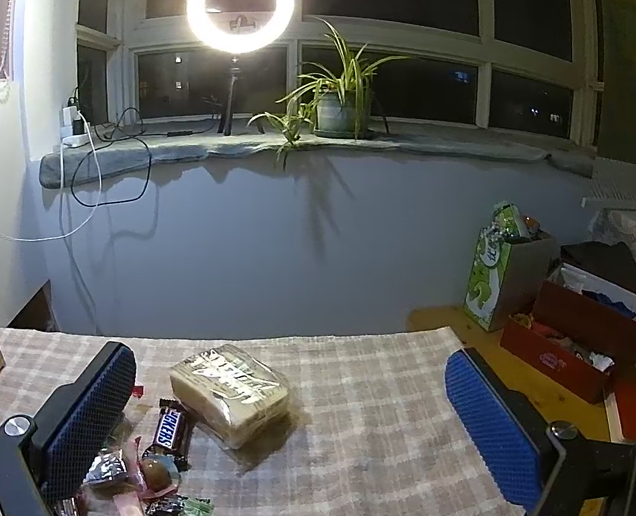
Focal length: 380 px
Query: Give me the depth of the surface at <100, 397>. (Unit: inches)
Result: 3.2
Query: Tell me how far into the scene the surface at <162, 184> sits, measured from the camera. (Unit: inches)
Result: 30.1
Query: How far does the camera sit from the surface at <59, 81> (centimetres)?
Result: 76.4
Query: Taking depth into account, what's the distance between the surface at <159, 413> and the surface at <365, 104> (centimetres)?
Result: 70.7
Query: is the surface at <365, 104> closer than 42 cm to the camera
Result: Nope
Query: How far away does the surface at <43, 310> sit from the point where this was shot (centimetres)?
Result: 81.1
